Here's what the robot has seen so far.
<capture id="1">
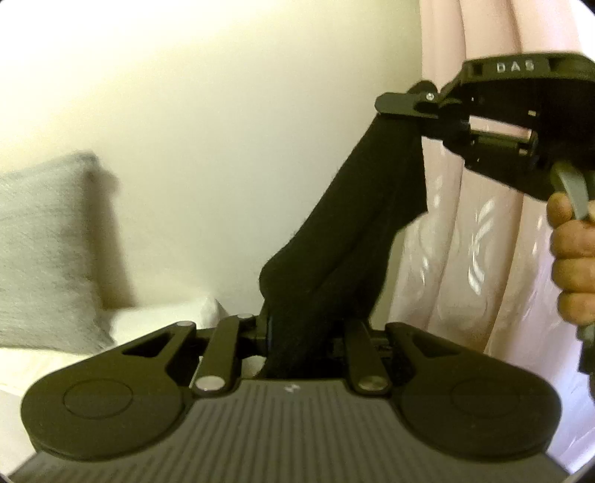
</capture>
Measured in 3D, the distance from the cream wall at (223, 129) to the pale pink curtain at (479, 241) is 542 millimeters.
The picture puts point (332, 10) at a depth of 460 millimeters.
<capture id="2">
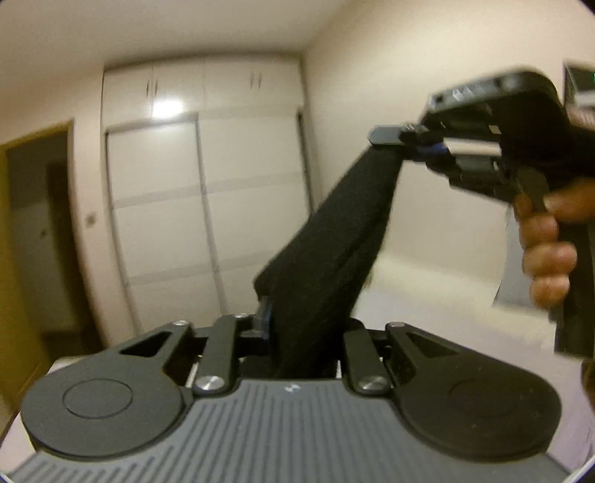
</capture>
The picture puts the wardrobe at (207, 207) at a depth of 1889 millimeters.
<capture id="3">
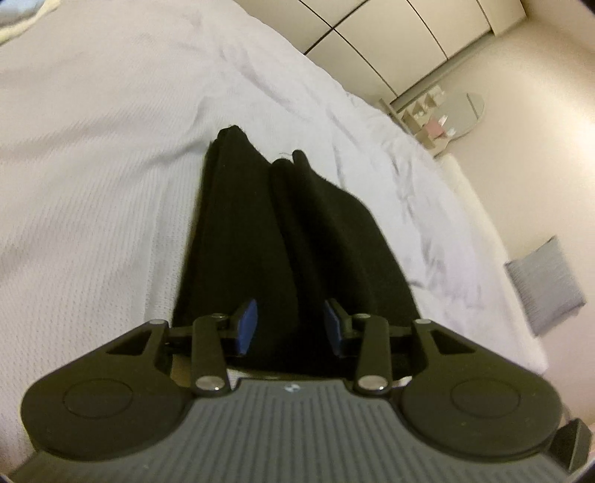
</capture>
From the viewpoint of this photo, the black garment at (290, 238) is 200 millimeters away.
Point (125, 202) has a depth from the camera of 157 millimeters.
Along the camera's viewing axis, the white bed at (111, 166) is 158 millimeters out.
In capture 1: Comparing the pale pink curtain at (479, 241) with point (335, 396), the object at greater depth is the pale pink curtain at (479, 241).
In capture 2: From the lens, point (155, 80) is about 1620 millimeters away.
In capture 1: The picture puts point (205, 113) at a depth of 487 millimeters.
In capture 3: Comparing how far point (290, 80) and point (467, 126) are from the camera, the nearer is point (290, 80).
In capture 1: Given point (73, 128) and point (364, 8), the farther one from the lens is point (364, 8).
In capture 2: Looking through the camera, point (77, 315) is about 2040 millimeters away.
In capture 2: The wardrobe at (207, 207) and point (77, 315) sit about 1819 millimeters from each other.
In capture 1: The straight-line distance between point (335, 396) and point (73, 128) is 621 millimeters.
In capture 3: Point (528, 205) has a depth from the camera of 1226 millimeters.
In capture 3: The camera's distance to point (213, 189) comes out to 202 millimeters.
